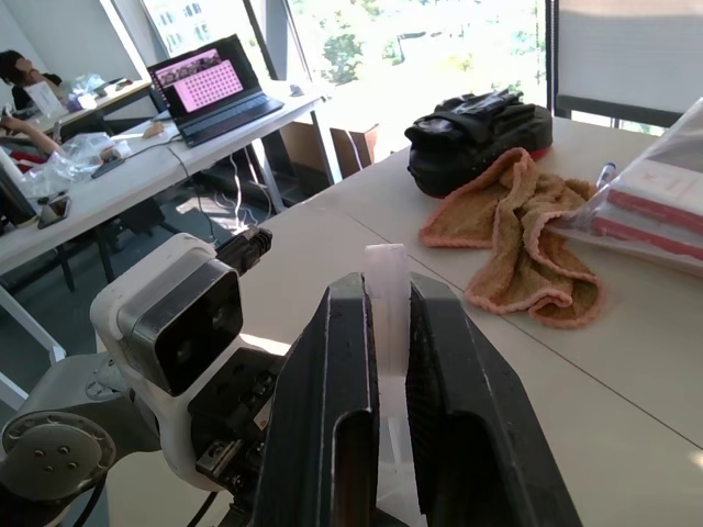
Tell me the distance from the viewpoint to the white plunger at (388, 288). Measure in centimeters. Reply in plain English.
The white plunger at (388, 288) has a depth from the camera of 8.7 centimeters.
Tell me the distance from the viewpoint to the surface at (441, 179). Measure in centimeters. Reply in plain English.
The surface at (441, 179) has a depth from the camera of 60.9 centimeters.
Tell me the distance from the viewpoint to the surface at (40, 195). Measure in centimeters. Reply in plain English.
The surface at (40, 195) has a depth from the camera of 137.6 centimeters.
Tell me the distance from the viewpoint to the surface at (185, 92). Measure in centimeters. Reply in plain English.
The surface at (185, 92) has a depth from the camera of 152.5 centimeters.
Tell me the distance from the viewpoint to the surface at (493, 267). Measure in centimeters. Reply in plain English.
The surface at (493, 267) has a depth from the camera of 46.4 centimeters.
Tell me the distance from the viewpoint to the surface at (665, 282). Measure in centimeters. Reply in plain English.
The surface at (665, 282) has a depth from the camera of 40.2 centimeters.
